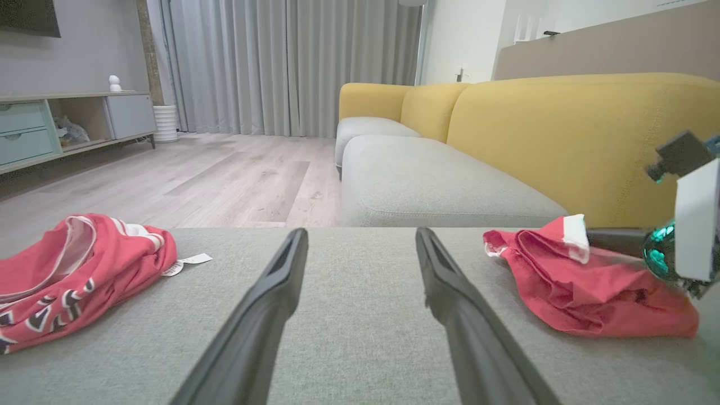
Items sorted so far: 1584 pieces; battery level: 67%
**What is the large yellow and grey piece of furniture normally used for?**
Sitting or lounging

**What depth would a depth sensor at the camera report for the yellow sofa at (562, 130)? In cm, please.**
approximately 78.1cm

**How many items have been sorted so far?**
1584 pieces

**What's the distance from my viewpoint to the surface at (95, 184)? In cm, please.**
approximately 160.8cm

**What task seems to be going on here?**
Handling or tidying red clothes

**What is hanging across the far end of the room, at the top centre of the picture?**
Grey curtains

